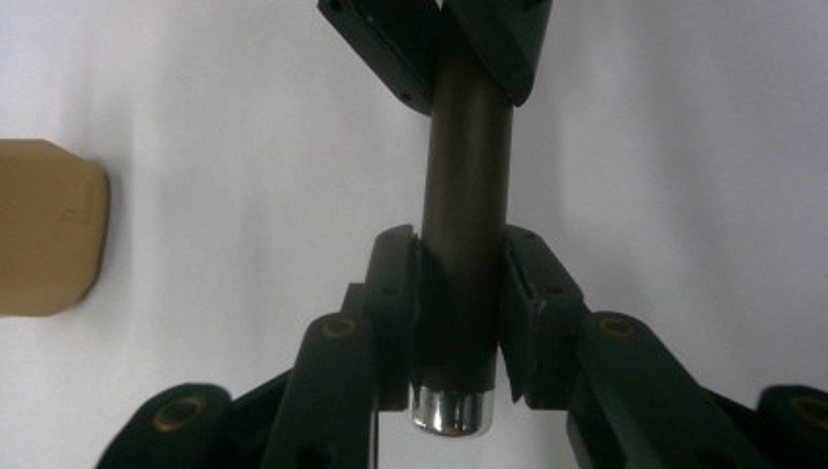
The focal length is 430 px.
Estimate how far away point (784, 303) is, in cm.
10.3
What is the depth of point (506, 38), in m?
0.071
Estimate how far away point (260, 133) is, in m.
0.175
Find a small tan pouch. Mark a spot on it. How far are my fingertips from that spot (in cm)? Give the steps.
Where the fingertips would meet: pixel (450, 263), depth ≈ 11.4 cm
Small tan pouch: pixel (53, 184), depth ≈ 18.1 cm
Forward = object depth - fingertip depth = 18.1 - 11.4 = 6.7 cm
Right of the fingertips ≈ -16.5 cm
Down from the fingertips ≈ -2.9 cm
Distance = √(forward² + right² + down²) = √(6.7² + (-16.5)² + (-2.9)²) = 18.0 cm
